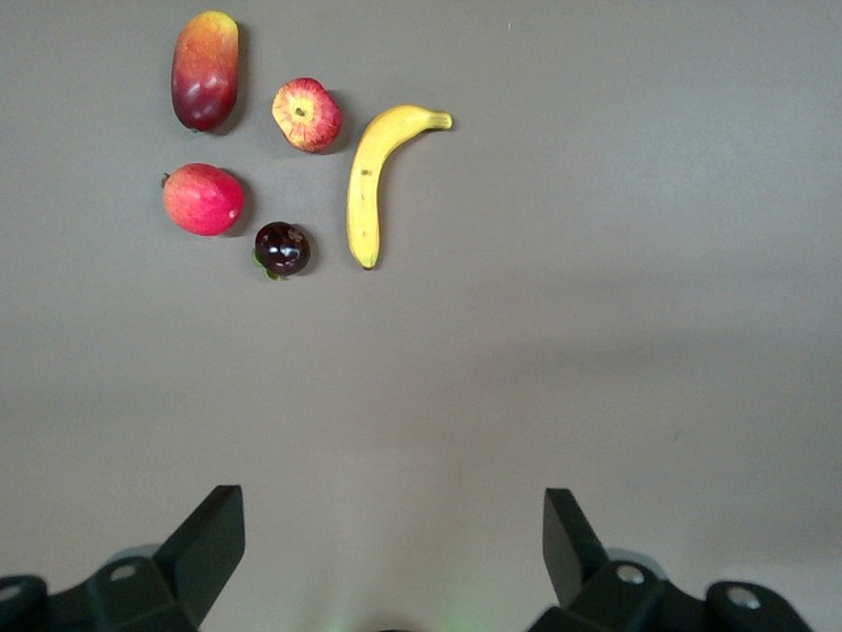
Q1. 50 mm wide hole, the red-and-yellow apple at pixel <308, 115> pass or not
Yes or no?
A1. no

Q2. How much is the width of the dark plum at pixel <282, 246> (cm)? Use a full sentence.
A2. The dark plum at pixel <282, 246> is approximately 5.8 cm in width.

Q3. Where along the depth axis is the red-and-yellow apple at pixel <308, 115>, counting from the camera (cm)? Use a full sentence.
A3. In this image, the depth of the red-and-yellow apple at pixel <308, 115> is roughly 51.6 cm.

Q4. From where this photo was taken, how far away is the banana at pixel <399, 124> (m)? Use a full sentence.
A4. Measured from the camera, the banana at pixel <399, 124> is 0.546 m away.

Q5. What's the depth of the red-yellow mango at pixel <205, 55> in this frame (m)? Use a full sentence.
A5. In this image, the depth of the red-yellow mango at pixel <205, 55> is roughly 0.516 m.

